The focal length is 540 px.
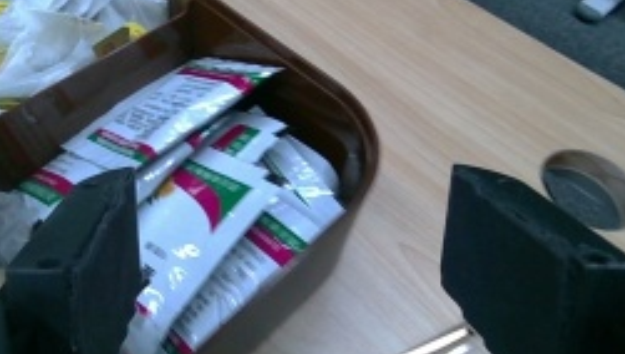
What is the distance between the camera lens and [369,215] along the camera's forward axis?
266 millimetres

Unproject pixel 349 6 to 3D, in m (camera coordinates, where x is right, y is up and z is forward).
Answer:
(0.024, 0.112, 0.357)

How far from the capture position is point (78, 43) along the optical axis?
0.788 feet

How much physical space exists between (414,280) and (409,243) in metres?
0.019

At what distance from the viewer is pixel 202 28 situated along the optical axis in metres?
0.256

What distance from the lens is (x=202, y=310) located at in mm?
183

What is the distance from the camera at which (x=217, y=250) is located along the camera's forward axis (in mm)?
187

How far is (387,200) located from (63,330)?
0.219 m

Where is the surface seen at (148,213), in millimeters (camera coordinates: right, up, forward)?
(-63, -14, 202)

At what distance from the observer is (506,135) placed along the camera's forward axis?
1.019ft

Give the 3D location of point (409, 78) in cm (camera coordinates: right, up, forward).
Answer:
(5.6, 5.8, 32.6)

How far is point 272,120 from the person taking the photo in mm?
234

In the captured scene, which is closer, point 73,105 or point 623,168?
point 73,105

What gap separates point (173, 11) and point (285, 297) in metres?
0.156

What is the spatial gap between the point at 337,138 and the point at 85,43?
0.118 metres

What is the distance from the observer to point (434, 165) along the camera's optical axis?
0.290 meters

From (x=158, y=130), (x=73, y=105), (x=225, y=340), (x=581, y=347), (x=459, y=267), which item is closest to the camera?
(x=581, y=347)

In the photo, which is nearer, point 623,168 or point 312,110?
point 312,110

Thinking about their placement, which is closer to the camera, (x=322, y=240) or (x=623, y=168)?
(x=322, y=240)

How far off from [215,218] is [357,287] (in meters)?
0.080

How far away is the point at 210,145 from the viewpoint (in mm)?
224

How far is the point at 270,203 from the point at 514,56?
0.737ft

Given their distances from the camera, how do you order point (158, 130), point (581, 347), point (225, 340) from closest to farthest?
1. point (581, 347)
2. point (225, 340)
3. point (158, 130)
